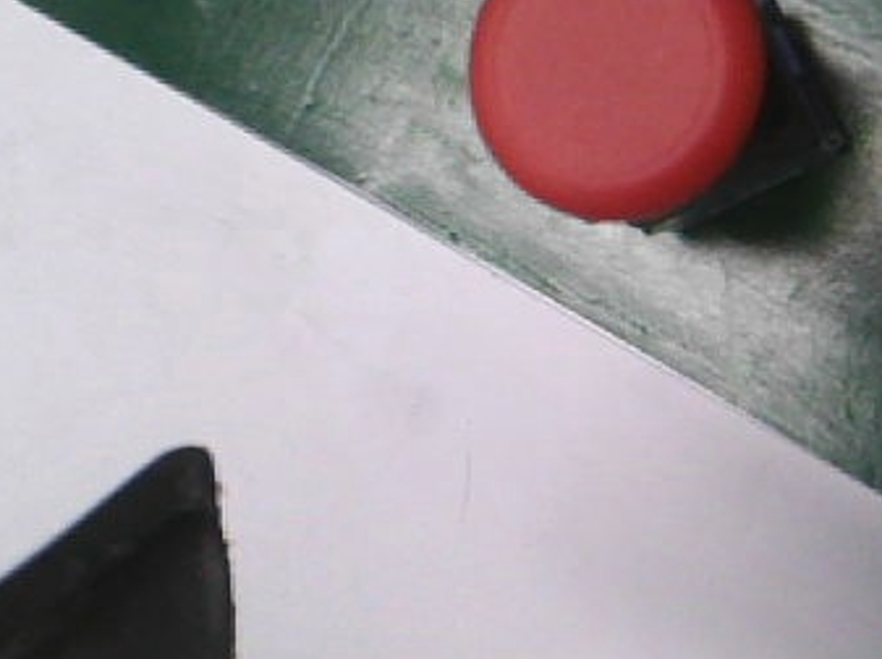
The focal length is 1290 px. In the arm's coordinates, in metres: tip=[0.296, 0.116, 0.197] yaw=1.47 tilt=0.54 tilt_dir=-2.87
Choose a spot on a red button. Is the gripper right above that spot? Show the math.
Red button: at (616, 58)
Spot straight below the gripper: (780, 447)
Error right in the image ≈ -0.008 m
Error up in the image ≈ 0.050 m
Image right, in the arm's axes = (cos(yaw), sin(yaw)) = (cos(1.47), sin(1.47)) = (0.101, 0.995)
Image up, in the arm's axes = (-sin(yaw), cos(yaw)) = (-0.995, 0.101)
Move = error right · image right + error up · image up = -0.008 · (0.101, 0.995) + 0.050 · (-0.995, 0.101) = (-0.051, -0.003) m
Goal = tip + move = (0.296, 0.116) + (-0.051, -0.003) = (0.245, 0.113) m
Length of the move = √((-0.051)² + (-0.003)²) = 0.051 m
Lined up (within 0.02 m)? 0.051 ≥ 0.02, so no
